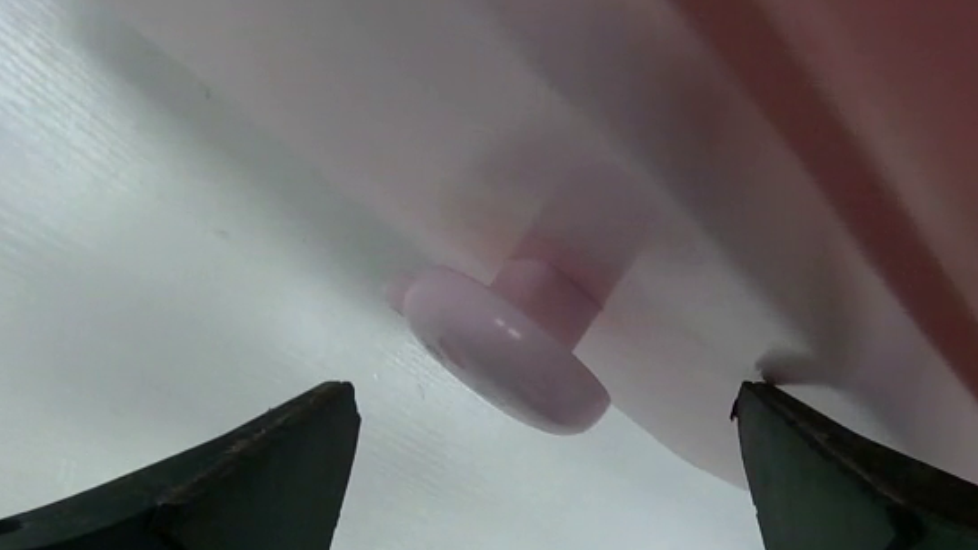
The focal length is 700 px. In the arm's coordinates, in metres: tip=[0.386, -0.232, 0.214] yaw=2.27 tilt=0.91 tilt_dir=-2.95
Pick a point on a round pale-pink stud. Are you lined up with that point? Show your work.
Round pale-pink stud: pixel (509, 350)
Spot straight below the gripper: (327, 310)
Gap right in the picture ~ -0.015 m, ignoring height (the point only appears right of the landing spot because of the viewpoint)
Gap up in the picture ~ 0.014 m, ignoring height (the point only appears below the landing spot because of the viewpoint)
Picture right, in the arm's axes = (cos(yaw), sin(yaw)) = (cos(2.27), sin(2.27)) = (-0.644, 0.765)
Picture up, in the arm's axes = (-sin(yaw), cos(yaw)) = (-0.765, -0.644)
Move = gap right * picture right + gap up * picture up = -0.015 * (-0.644, 0.765) + 0.014 * (-0.765, -0.644) = (-0.001, -0.020) m
New position = tip + move = (0.386, -0.232) + (-0.001, -0.020) = (0.385, -0.252) m
Distance to move = sqrt((-0.001)**2 + (-0.020)**2) = 0.02002 m
Lined up (within 0.02 m)? 0.02002 >= 0.02, so no
